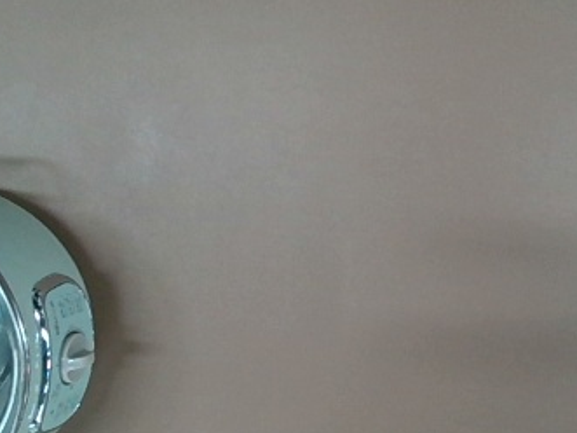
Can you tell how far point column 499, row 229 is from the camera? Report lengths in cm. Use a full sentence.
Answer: From the viewpoint of this photo, point column 499, row 229 is 58.2cm away.
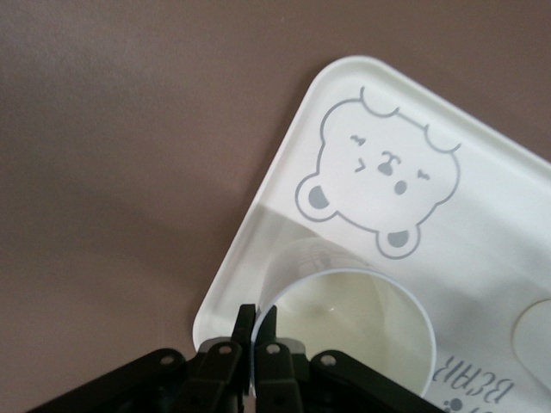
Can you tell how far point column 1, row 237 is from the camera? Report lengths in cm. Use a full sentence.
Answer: From the viewpoint of this photo, point column 1, row 237 is 20.3cm away.
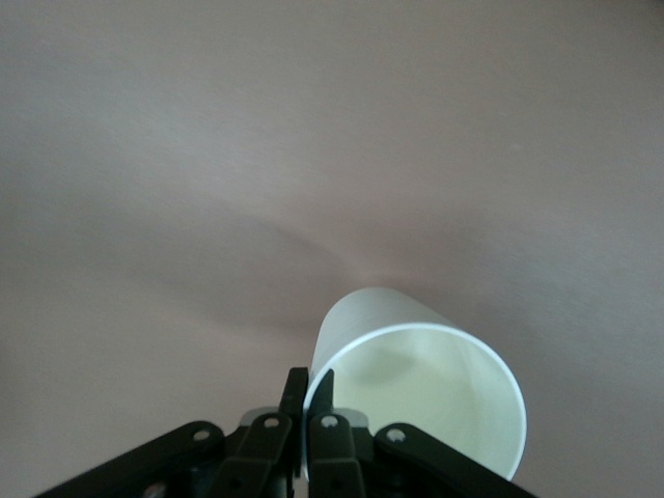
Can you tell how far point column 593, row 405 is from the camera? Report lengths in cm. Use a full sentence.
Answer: From the viewpoint of this photo, point column 593, row 405 is 27.3cm away.
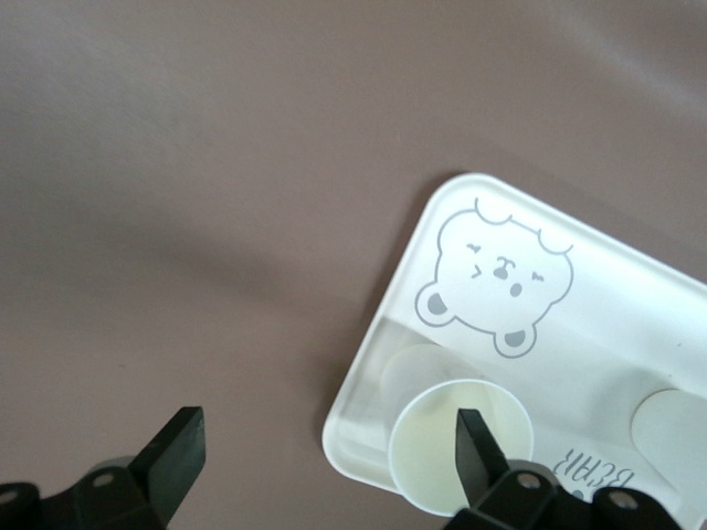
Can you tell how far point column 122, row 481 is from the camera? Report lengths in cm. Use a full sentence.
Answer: From the viewpoint of this photo, point column 122, row 481 is 10.5cm away.
